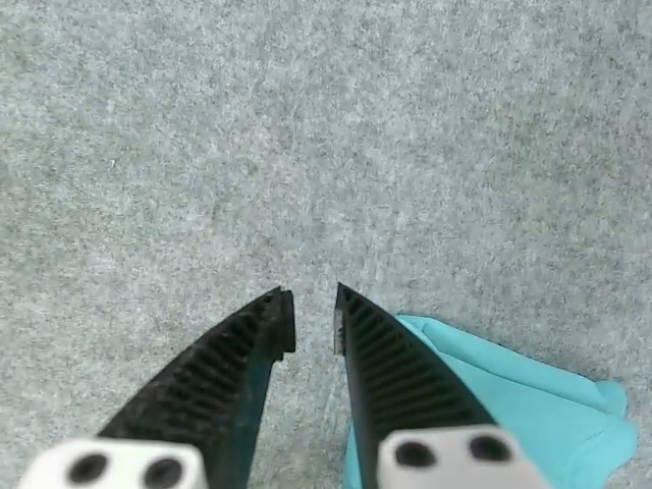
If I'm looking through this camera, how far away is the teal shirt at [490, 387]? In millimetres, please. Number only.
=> 274
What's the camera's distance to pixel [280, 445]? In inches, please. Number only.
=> 11.4
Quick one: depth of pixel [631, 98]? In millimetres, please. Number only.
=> 266
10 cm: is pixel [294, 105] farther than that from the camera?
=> yes
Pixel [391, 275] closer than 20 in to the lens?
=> yes
